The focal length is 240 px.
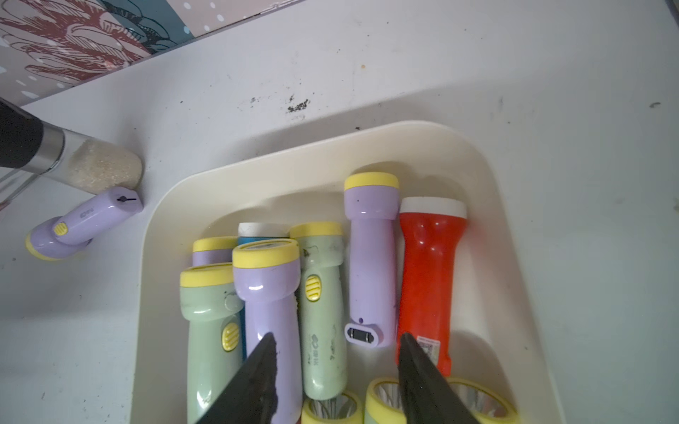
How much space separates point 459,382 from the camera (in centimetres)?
17.2

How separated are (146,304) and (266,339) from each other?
15.0 cm

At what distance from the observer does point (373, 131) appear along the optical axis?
0.159 metres

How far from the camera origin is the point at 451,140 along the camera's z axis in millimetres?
155

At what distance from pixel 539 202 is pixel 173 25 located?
50.9 centimetres

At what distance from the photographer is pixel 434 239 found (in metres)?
0.167

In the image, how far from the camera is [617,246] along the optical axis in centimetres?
17.3

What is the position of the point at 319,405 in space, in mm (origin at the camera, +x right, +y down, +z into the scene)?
(-13, 131, 170)

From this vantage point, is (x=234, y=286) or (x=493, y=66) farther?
(x=493, y=66)

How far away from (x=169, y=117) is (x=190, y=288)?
10.36 inches

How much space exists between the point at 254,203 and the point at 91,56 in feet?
1.372

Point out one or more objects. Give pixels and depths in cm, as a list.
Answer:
- cream storage box (312, 176): 20.7 cm
- lilac flashlight (371, 264): 18.0 cm

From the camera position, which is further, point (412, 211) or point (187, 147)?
point (187, 147)

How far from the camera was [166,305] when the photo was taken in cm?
19.2

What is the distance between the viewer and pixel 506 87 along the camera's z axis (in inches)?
8.62

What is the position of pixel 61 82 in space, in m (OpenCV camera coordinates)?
(-0.498, -0.214, 0.428)

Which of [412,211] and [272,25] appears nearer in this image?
[412,211]

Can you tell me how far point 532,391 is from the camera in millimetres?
120
